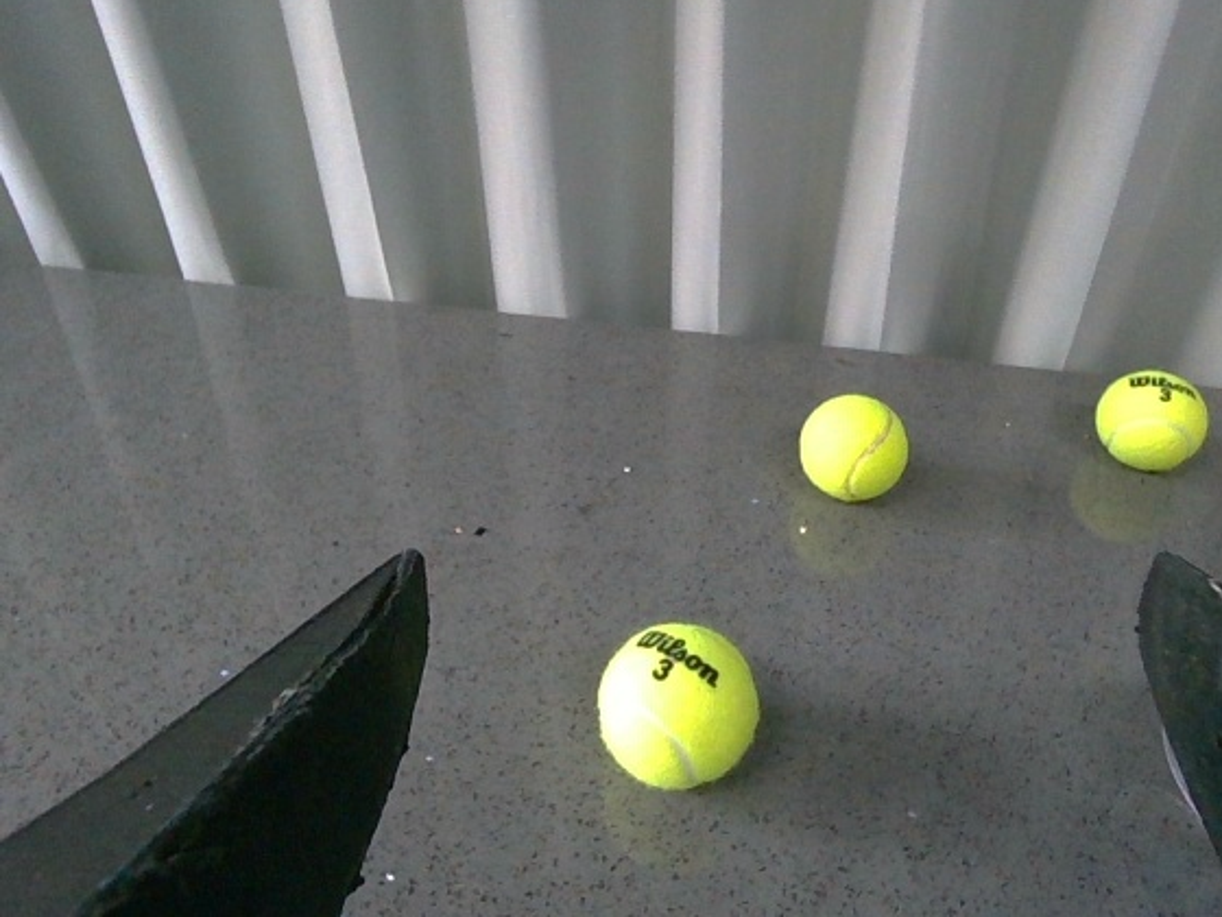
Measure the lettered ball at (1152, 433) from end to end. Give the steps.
Actual size ≈ 6.7 cm
Edges: (1152, 372), (1152, 470)
Size in the image = 470 − 372 = 98 px
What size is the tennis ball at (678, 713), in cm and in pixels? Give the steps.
Actual size ≈ 6.5 cm
Edges: (678, 625), (678, 789)
Size in the image = 789 − 625 = 164 px
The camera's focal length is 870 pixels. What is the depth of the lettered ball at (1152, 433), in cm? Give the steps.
Distance from the camera = focal length × actual size / size in the image = 870 × 6.7 / 98 = 59.5 cm
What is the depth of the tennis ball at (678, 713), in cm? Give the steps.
Distance from the camera = focal length × actual size / size in the image = 870 × 6.5 / 164 = 34.5 cm
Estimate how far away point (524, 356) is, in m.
0.699
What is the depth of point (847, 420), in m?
0.531
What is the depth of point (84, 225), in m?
0.812
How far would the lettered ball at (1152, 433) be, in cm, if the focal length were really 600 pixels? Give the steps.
Distance from the camera = focal length × actual size / size in the image = 600 × 6.7 / 98 = 41.0 cm
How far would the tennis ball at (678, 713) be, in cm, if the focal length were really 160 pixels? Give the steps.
Distance from the camera = focal length × actual size / size in the image = 160 × 6.5 / 164 = 6.3 cm
